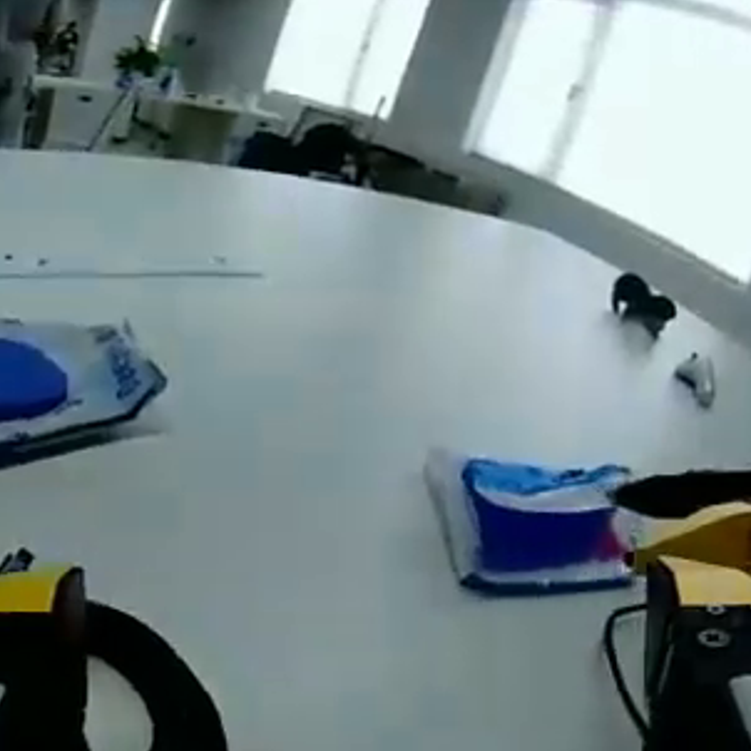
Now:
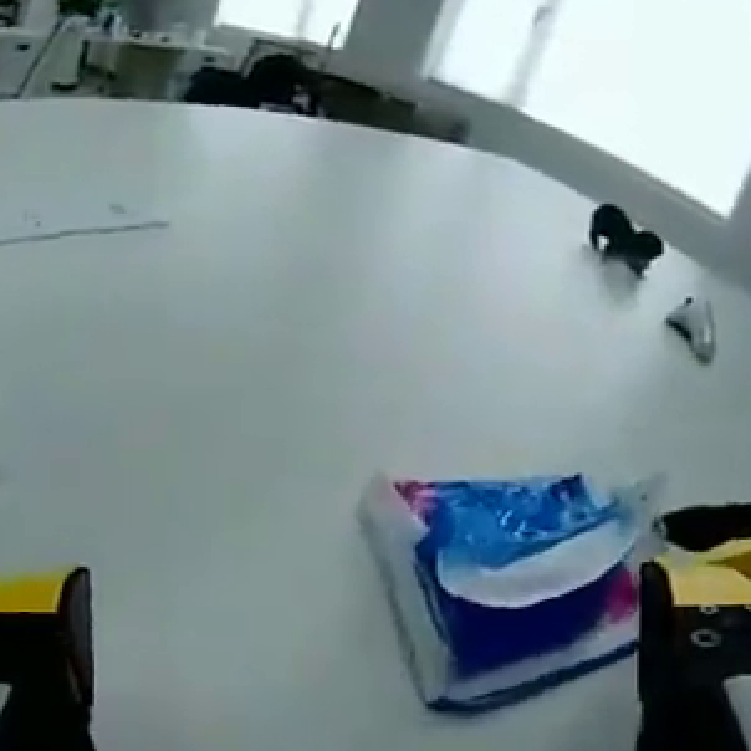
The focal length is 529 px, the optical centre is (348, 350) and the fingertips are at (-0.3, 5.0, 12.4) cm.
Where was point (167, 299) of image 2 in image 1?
[276, 330]
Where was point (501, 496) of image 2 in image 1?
[523, 470]
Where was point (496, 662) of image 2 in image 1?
[516, 567]
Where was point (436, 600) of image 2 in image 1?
[472, 504]
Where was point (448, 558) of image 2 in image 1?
[483, 479]
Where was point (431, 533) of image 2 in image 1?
[475, 469]
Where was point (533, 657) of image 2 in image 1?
[539, 566]
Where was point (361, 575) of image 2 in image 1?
[422, 508]
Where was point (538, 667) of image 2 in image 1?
[543, 573]
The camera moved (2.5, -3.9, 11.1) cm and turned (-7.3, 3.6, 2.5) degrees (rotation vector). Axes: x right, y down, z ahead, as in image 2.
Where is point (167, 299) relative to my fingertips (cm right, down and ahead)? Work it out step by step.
Same point in image 1: (276, 330)
Lens distortion: too large to triangulate
Estimated depth: about 32.7 cm
Right of the camera: about -11.7 cm
Down from the camera: about -3.3 cm
From the fingertips = (right, down, depth) - fingertips = (-11.7, -3.3, 32.7) - (-0.3, 5.0, 12.4) = (-11.4, -8.3, 20.3) cm
Would closing now pinch that exact spot? no
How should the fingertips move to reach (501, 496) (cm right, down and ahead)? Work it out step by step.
Same point in image 1: (523, 470)
Lens distortion: small
With the camera's turn undone = (523, 470) rotated by (7.3, -3.6, -2.5) degrees = (487, 393)
Disparity in y = 393 - 496 = -103 px
Pixels from centre = 393 - 350 = 43 px
Depth = (focal length * move down - pixels from centre * move ahead) / disparity = (529 * (-3.9) - 43 * 11.1) / (-103) = (-2063.1 - 477.3) / (-103) = -2540.4 / (-103) = 24.7 cm
Right of the camera: about 7.6 cm
Down from the camera: about 7.2 cm
From the fingertips = (right, down, depth) - fingertips = (7.6, 7.2, 24.7) - (-0.3, 5.0, 12.4) = (7.9, 2.2, 12.3) cm
Would closing now pinch that exact spot? no
